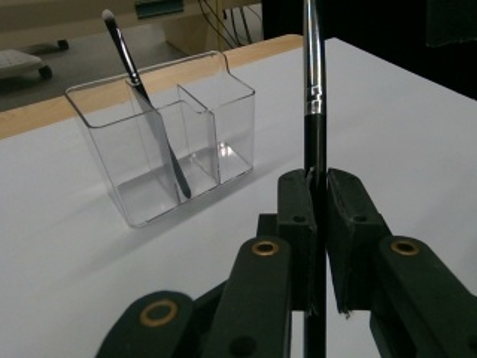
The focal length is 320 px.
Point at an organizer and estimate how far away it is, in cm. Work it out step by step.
Position in the image: (172, 145)
Edge pixels: (96, 161), (254, 91)
Size in pixels = √((254 − 96)² + (161 − 91)²) = 173 px
Actual size ≈ 13.1 cm
Depth = focal length × actual size / size in pixels = 320 × 13.1 / 173 = 24.2 cm
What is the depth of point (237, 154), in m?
0.299
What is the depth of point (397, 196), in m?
0.315
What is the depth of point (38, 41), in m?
1.171
